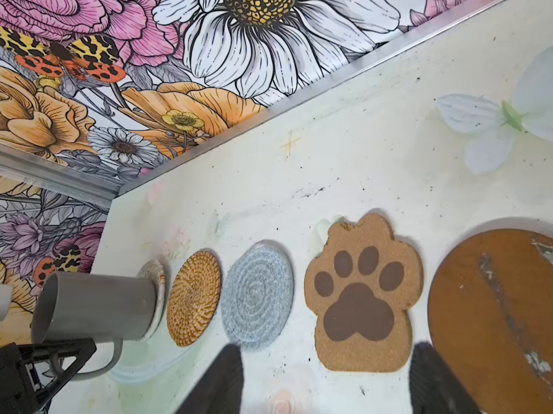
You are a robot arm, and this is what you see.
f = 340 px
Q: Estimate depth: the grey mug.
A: It's roughly 42.2 cm from the lens.
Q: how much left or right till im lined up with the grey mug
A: About 27.5 cm to the left, I think.
